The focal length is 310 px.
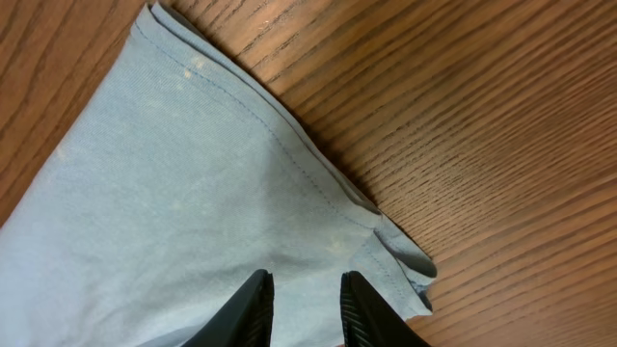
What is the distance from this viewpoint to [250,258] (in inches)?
7.71

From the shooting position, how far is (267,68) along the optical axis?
5.58 inches

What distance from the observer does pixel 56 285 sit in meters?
0.22

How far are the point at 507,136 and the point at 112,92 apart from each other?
0.19 m

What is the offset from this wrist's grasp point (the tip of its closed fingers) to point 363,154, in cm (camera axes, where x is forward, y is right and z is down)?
(6.4, 3.0, -4.4)

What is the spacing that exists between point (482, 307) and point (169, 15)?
0.800 feet

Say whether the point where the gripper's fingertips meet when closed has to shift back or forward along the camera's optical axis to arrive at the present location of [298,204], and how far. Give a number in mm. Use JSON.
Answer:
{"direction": "forward", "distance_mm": 80}

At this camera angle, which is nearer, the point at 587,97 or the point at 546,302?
the point at 587,97

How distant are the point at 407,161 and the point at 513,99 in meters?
0.05

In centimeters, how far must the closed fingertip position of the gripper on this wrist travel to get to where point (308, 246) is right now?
9.4

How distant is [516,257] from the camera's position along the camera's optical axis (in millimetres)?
183

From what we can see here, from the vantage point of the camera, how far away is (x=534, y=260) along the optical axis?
184mm

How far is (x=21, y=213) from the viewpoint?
0.19 meters

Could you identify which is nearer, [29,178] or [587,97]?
[587,97]

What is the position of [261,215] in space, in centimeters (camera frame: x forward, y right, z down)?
(18.0, -2.5, 2.5)

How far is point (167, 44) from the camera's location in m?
0.13

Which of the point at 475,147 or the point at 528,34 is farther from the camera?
the point at 475,147

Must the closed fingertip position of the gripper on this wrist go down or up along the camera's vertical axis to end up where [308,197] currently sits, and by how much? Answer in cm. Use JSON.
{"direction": "up", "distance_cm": 2.1}

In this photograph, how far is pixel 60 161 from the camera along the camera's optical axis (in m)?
0.17

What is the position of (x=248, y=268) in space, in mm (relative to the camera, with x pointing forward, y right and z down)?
(200, -37, 62)

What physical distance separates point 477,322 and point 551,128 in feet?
0.45

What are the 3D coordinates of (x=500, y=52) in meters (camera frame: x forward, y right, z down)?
(0.133, 0.084, -0.051)

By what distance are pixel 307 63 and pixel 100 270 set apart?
0.19 metres

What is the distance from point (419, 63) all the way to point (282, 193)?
0.09 meters

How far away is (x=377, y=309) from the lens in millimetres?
67

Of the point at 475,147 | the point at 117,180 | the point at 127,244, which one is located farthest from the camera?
the point at 127,244

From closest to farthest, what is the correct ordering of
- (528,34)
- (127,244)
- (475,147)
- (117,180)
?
(528,34) < (475,147) < (117,180) < (127,244)
